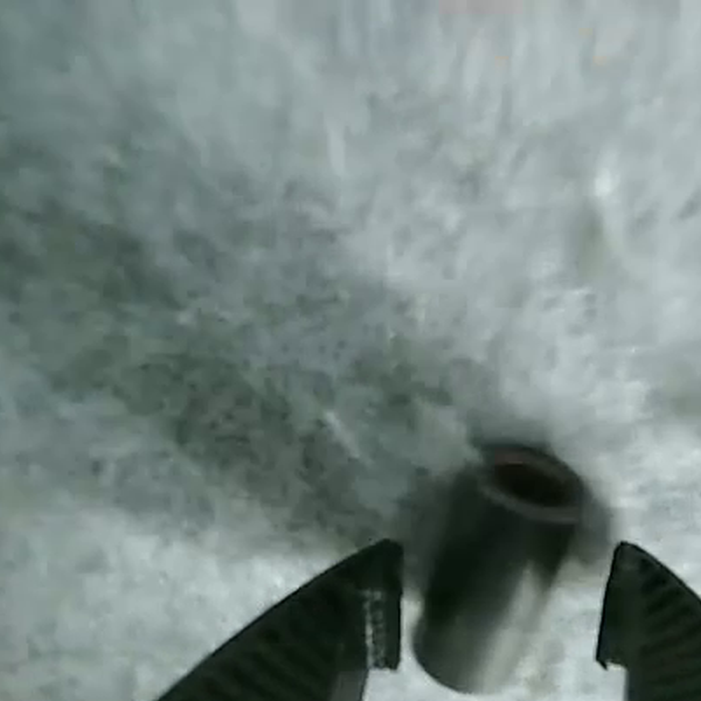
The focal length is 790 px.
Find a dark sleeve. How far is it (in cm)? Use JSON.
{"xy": [492, 574], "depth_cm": 11.4}
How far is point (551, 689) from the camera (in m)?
0.156
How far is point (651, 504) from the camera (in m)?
0.138
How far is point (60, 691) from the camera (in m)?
0.156
